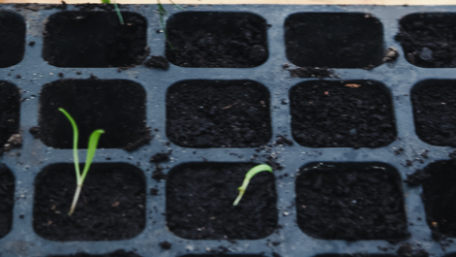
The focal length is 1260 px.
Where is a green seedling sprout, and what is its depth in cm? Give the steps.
Location: (87, 155)
Endpoints: (70, 113), (73, 213)
Span in pixels = √((73 - 70)² + (213 - 113)²) = 100 px
True span ≈ 3.2 cm
Depth = focal length · true span / span in pixels = 1260 · 3.2 / 100 = 40.3 cm
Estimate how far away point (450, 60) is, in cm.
45.2
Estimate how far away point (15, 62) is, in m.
0.435
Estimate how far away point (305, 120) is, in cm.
43.4
